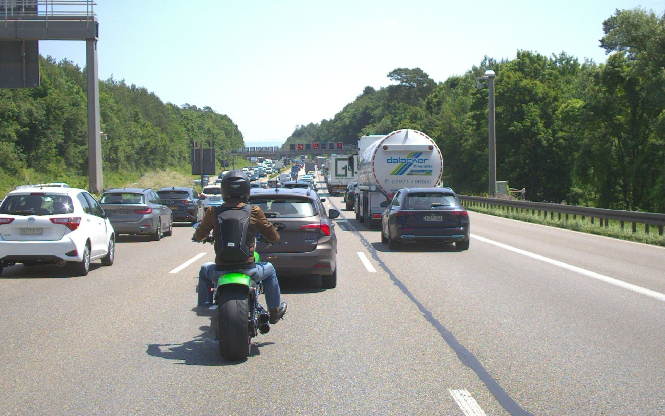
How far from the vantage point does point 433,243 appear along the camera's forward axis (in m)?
27.4

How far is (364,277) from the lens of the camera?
1982 centimetres

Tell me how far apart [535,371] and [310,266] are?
691cm

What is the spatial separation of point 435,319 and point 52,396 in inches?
234

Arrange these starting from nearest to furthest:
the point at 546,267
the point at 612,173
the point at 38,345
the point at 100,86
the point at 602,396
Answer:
the point at 602,396 < the point at 38,345 < the point at 546,267 < the point at 100,86 < the point at 612,173

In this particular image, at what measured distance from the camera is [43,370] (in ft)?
32.3

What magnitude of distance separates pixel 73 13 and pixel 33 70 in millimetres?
2930

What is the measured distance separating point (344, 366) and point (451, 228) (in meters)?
16.7

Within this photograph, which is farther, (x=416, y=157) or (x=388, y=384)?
(x=416, y=157)

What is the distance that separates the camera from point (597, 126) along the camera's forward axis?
7327 centimetres

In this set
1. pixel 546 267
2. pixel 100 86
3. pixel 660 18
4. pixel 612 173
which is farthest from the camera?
pixel 612 173

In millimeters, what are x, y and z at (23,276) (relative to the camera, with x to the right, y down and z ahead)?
(-5113, 1198, 19765)

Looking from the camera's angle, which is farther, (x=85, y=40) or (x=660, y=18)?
(x=660, y=18)

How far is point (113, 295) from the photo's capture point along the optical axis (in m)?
16.6

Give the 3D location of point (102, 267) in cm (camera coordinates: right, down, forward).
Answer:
(-425, 117, 2206)

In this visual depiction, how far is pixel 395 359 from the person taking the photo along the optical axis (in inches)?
415

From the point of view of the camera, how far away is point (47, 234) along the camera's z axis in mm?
19202

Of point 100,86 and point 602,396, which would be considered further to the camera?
point 100,86

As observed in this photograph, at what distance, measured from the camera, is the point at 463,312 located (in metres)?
14.5

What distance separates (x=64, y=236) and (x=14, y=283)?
1.09 m

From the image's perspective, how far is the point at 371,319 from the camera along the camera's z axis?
1374 cm

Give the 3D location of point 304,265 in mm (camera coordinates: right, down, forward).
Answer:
(-351, 839, 16417)

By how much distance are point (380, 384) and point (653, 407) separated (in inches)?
82.8
